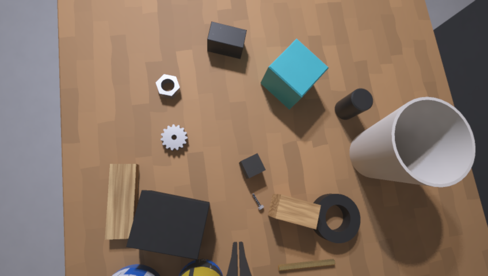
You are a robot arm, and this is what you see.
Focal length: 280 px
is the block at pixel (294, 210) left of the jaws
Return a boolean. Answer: false
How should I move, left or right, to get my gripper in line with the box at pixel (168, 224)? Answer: Should be left.
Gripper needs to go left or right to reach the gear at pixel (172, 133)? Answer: Left!
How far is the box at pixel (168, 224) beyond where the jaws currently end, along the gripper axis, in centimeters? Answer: 11.2 cm along the approach axis.
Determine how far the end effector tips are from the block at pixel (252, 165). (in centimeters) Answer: Estimated at 17.4 cm.
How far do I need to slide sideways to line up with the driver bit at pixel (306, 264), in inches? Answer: Close to 3.3 in right.
